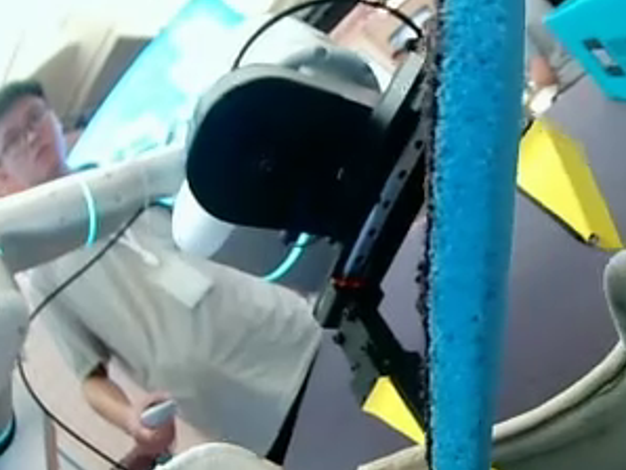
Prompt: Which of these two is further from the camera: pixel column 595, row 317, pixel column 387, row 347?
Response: pixel column 595, row 317

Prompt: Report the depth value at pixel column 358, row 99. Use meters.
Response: 0.188 metres

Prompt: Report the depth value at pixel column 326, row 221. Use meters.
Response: 0.208 metres

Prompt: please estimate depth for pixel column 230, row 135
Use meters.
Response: 0.174 metres

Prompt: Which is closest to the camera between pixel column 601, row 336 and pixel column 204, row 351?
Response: pixel column 601, row 336

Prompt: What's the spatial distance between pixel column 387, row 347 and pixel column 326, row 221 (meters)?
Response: 0.065 metres

